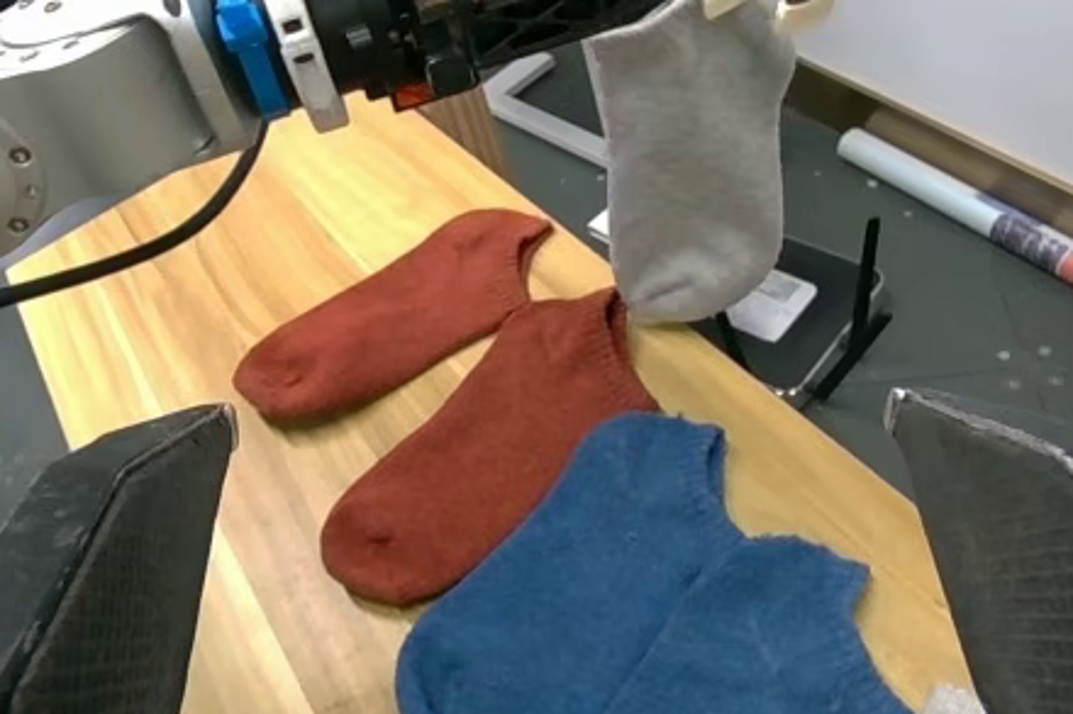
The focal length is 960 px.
From the camera's view, to reach the rust-red sock at pixel (x=391, y=315), which way must the hanging grey sock at pixel (x=686, y=162) travel horizontally? Answer: Left.
Starting at the hanging grey sock at pixel (x=686, y=162) in the picture, would you move down or up to reach the rust-red sock at pixel (x=391, y=315)? Answer: Down.
